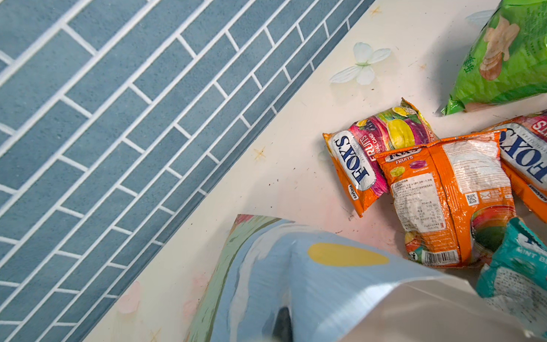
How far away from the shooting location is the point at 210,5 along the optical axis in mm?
372

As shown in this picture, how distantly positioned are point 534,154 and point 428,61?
23.5 cm

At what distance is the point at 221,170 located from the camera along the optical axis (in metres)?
0.53

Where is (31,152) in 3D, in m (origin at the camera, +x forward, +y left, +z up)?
(0.331, 0.295, 0.022)

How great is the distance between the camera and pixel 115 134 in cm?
37.6

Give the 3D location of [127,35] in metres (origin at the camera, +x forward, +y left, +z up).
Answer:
(0.333, 0.182, 0.160)

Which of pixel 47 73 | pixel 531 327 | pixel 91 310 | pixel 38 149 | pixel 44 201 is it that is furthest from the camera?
pixel 91 310

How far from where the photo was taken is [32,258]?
38.8 centimetres

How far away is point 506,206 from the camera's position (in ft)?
0.76

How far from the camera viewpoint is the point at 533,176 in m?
0.23

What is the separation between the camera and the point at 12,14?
0.27m

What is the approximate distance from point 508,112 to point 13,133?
61.5 centimetres

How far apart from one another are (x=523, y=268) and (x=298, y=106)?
1.296 ft

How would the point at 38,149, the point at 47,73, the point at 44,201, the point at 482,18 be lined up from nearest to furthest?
the point at 47,73
the point at 38,149
the point at 44,201
the point at 482,18

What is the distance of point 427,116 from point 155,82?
40.7 cm

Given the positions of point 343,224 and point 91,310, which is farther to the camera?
point 91,310

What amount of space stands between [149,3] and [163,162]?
21.7 cm

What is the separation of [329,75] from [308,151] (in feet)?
0.56

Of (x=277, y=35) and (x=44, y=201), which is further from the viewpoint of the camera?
(x=277, y=35)

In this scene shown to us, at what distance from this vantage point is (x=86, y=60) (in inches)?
12.63

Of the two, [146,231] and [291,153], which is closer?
[291,153]

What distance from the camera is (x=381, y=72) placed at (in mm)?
444

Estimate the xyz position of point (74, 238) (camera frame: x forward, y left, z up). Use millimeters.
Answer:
(411, 306, -97)
